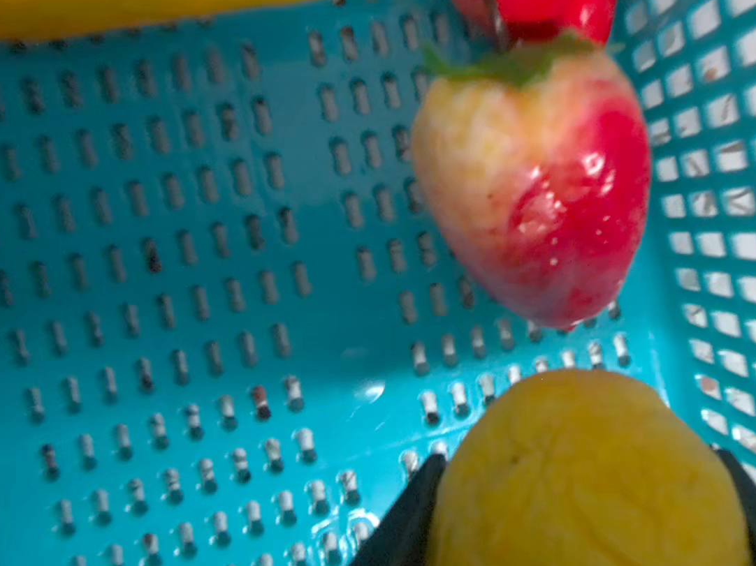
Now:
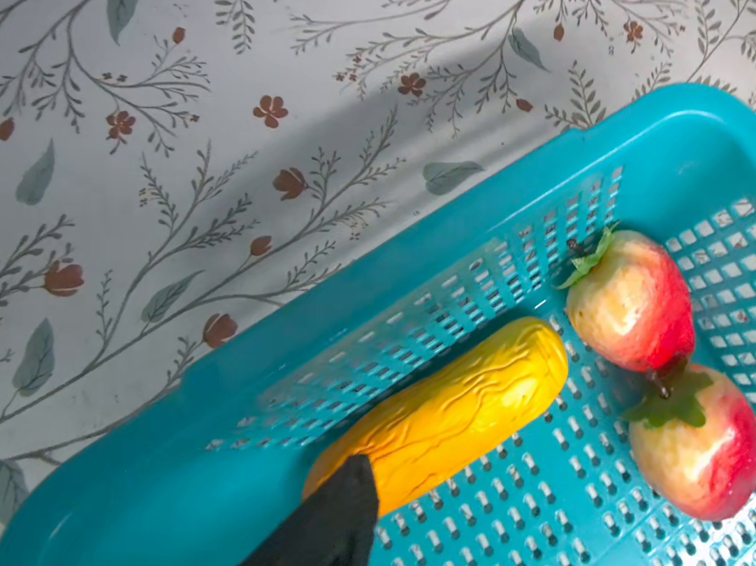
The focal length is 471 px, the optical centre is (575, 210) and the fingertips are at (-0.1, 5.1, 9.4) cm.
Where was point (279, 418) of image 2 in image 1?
out of view
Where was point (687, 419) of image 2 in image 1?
[518, 82]
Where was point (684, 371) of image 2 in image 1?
[557, 35]
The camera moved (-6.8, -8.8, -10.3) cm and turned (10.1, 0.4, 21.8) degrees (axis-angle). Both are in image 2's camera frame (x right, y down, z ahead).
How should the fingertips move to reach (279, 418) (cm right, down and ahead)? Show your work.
Same point in image 1: out of view, so can't triangulate
Depth ~ 16.4 cm
Right of the camera ~ -10.4 cm
Down from the camera ~ 6.8 cm
From the fingertips = (right, down, depth) - fingertips = (-10.4, 6.8, 16.4) - (-0.1, 5.1, 9.4) = (-10.3, 1.7, 7.0) cm
Would closing now pinch that exact spot? no
